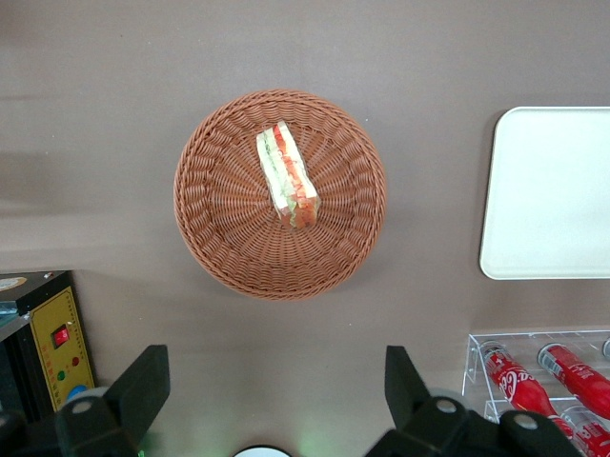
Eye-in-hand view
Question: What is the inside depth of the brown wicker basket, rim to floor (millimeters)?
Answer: 44 mm

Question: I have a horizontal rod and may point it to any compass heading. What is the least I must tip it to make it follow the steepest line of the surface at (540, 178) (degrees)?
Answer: 0 degrees

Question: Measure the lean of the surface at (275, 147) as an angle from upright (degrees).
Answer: 36 degrees

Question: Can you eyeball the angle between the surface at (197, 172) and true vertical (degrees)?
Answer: 28 degrees

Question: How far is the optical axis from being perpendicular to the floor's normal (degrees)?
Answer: 76 degrees

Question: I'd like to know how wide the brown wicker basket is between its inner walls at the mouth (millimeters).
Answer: 275 mm

